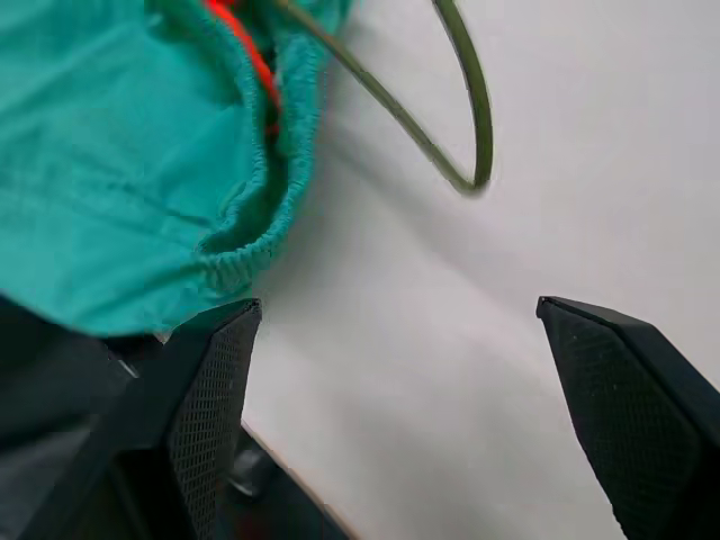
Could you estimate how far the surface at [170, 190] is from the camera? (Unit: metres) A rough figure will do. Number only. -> 0.20
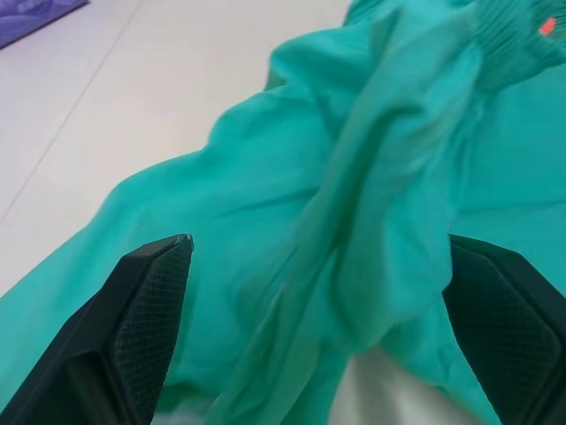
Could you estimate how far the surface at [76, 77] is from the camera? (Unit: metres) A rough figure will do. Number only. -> 0.31
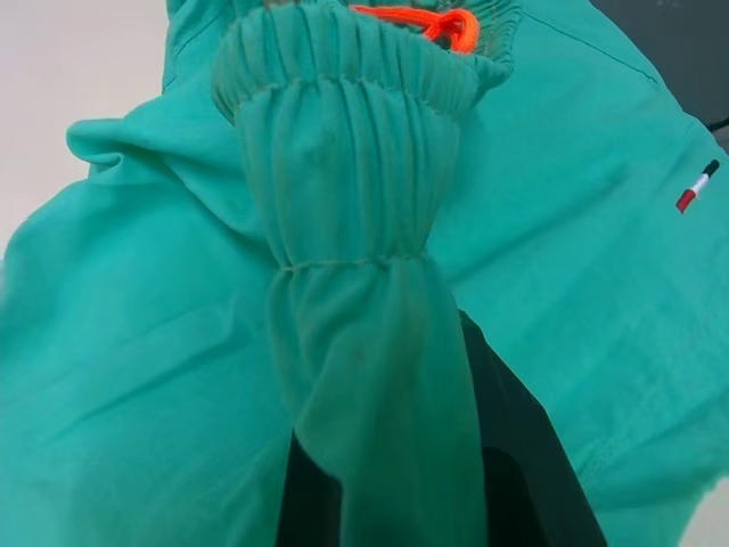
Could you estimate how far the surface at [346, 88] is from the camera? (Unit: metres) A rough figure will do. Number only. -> 0.06
